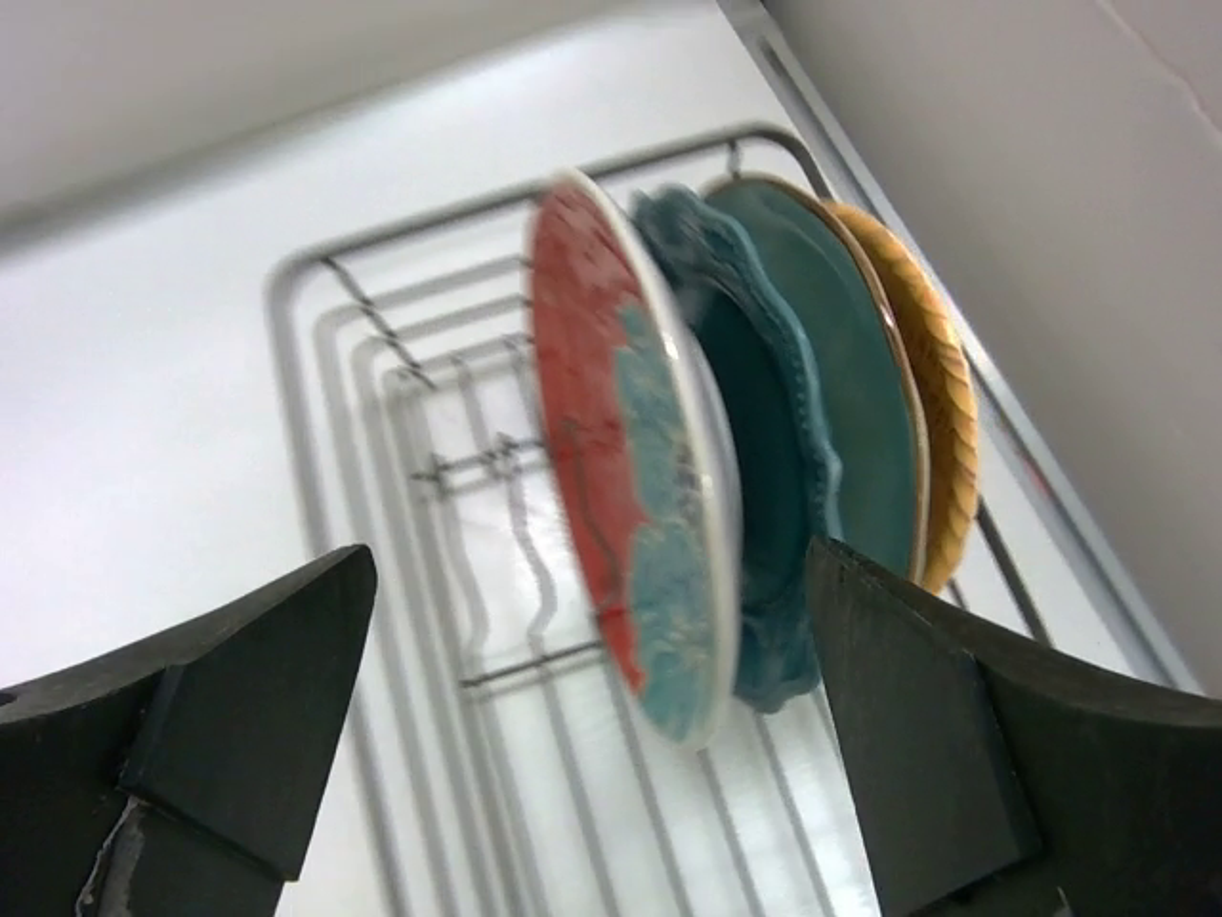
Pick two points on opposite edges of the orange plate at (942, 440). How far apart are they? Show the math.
Actual size ≈ 11.8 cm
Opposite edges: (879, 223), (961, 559)
Size in pixels = √((961 − 879)² + (559 − 223)²) = 346 px
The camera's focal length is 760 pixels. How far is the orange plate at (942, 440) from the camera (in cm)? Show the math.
Depth = focal length × actual size ÷ size in pixels = 760 × 11.8 ÷ 346 = 25.9 cm
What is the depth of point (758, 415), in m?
0.24
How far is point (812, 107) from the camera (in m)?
0.50
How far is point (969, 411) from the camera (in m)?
0.24
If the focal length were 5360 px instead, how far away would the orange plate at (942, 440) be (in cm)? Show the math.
Depth = focal length × actual size ÷ size in pixels = 5360 × 11.8 ÷ 346 = 182.8 cm
